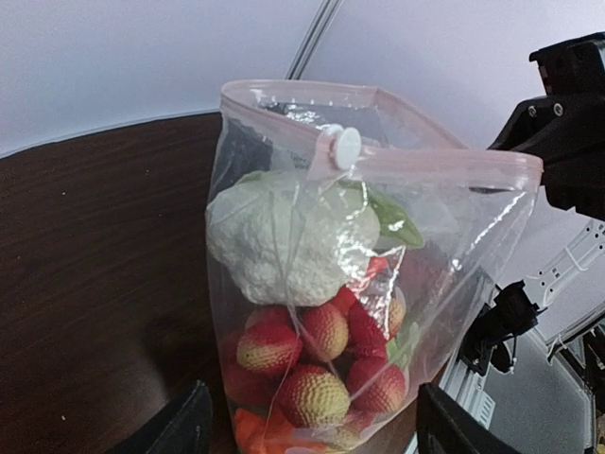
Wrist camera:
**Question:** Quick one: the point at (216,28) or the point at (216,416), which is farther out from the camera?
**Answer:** The point at (216,28)

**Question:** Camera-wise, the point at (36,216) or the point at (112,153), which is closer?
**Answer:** The point at (36,216)

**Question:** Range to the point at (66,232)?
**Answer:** 0.327m

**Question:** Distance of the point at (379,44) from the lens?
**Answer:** 0.668m

